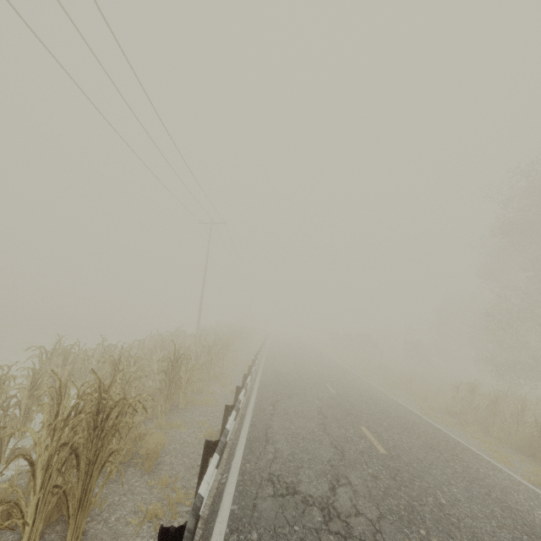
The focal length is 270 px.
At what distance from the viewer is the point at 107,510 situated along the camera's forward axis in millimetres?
4055

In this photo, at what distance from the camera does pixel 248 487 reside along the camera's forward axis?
15.9ft

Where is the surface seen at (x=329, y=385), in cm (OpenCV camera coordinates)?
(311, 606, 1431)

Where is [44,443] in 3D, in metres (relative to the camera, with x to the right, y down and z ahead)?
(-2.87, 2.19, 3.43)

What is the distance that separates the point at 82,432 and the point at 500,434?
13.9 m

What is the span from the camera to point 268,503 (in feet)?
14.7

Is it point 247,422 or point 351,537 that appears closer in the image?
point 351,537

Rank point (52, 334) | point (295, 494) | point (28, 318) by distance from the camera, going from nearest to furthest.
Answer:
point (295, 494), point (52, 334), point (28, 318)

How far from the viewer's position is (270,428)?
755 centimetres

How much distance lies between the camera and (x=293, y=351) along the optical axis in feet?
94.6

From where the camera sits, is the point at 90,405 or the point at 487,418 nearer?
the point at 90,405

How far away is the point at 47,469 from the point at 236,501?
2.79 m

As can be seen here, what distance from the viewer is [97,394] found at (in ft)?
12.6

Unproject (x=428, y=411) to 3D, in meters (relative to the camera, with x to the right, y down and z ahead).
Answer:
(7.77, 6.93, 13.33)

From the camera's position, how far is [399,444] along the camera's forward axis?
7738 mm

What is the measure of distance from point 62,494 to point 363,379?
59.7 feet

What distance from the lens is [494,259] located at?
2798cm

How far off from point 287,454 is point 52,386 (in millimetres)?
4945

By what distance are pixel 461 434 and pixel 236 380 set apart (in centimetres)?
954

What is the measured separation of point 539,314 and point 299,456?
20366mm

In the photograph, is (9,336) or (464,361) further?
(464,361)

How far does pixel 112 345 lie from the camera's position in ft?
37.0

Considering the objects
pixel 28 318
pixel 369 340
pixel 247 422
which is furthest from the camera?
pixel 369 340
